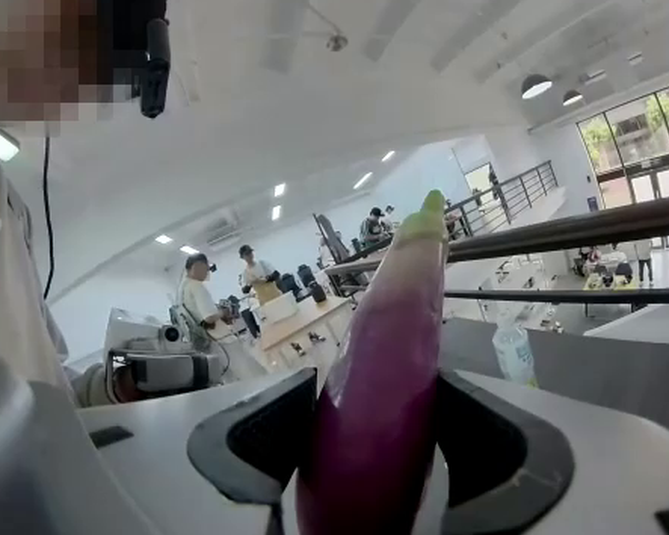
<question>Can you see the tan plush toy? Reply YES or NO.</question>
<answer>NO.</answer>
<question>Locate an eggplant with one point. Not visible? Then just say "n/a".</question>
<answer>381,402</answer>
